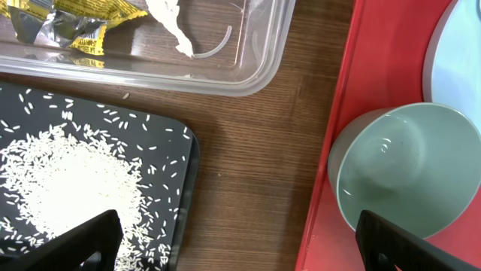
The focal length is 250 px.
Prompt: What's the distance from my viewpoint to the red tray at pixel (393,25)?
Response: Roughly 20.6cm from the viewpoint.

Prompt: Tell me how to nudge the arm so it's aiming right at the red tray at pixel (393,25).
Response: 13.1cm to the right and 6.7cm up should do it.

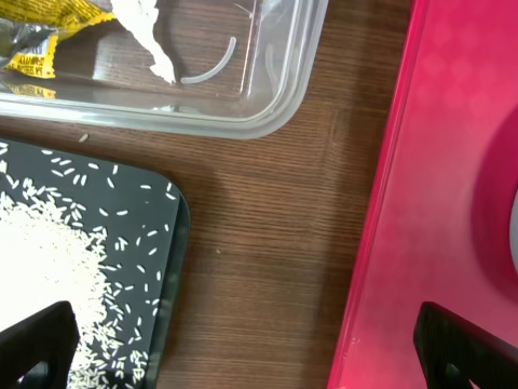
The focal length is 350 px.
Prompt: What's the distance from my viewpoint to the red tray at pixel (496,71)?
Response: Roughly 21.2cm from the viewpoint.

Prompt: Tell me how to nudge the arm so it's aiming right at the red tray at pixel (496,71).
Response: 15.2cm to the right and 4.7cm up should do it.

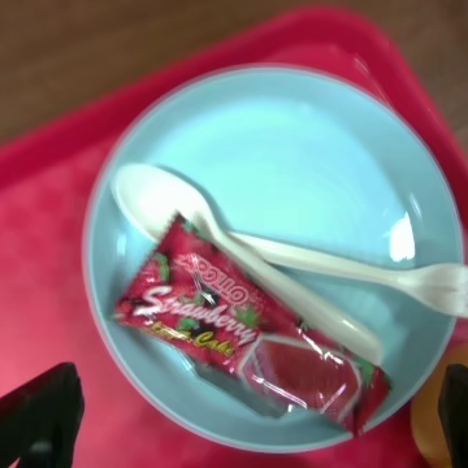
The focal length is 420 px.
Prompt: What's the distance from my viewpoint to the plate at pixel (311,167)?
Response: Roughly 23.0cm from the viewpoint.

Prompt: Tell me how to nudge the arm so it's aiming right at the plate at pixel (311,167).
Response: 2.6cm to the right and 0.5cm up should do it.

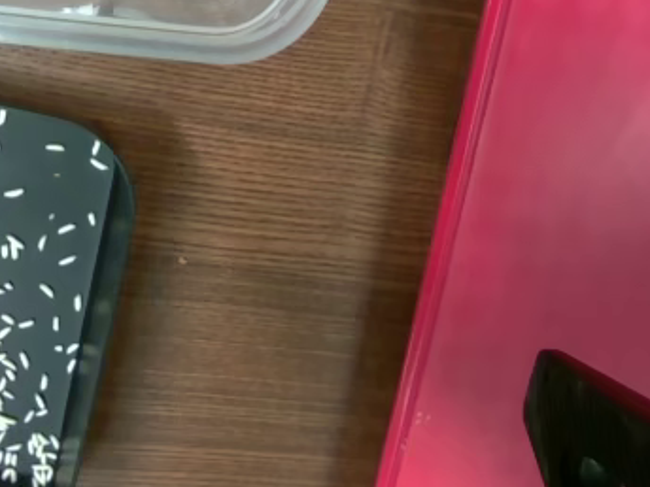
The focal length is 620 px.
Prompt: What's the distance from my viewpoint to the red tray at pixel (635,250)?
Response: Roughly 24.1cm from the viewpoint.

